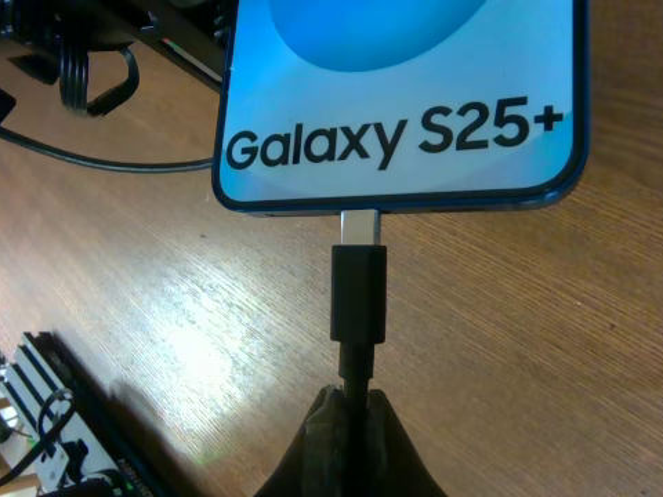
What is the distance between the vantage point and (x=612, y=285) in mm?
208

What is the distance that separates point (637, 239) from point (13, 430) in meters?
2.35

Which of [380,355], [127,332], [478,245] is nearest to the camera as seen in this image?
[478,245]

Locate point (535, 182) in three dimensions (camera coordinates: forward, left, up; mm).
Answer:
(73, -34, 11)

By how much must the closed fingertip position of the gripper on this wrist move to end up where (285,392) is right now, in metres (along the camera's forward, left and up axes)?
(0.202, 0.036, -0.060)

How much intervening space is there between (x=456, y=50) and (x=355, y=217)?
0.04 metres

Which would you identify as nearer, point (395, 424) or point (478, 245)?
point (395, 424)

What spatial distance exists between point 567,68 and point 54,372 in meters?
0.45

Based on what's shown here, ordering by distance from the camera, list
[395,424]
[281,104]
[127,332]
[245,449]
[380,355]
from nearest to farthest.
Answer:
[395,424], [281,104], [380,355], [245,449], [127,332]

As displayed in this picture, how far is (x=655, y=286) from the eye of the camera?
0.20 m

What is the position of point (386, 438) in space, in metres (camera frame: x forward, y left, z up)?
(0.068, -0.008, -0.029)

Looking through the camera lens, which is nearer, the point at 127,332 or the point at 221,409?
the point at 221,409

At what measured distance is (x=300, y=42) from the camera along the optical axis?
97 mm

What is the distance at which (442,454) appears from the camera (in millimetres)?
238

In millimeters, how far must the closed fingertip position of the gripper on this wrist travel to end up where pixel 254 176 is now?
55

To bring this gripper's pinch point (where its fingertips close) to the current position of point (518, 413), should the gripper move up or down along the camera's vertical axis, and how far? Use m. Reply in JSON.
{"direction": "down", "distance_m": 0.050}

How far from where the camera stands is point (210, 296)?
343 millimetres

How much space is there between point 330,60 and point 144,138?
36.4 centimetres

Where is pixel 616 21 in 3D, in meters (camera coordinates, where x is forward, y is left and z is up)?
(0.223, -0.149, 0.119)

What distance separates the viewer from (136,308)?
15.15 inches

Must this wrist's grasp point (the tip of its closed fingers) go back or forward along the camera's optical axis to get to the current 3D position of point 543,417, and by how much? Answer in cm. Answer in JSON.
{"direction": "forward", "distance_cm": 12.1}

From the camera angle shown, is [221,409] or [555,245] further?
[221,409]

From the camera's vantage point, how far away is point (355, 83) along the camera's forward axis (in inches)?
3.56

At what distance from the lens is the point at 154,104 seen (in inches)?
16.17

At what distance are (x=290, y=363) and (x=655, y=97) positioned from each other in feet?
0.84

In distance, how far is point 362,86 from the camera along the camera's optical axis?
9.0 cm

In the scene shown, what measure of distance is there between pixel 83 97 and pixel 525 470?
0.25m
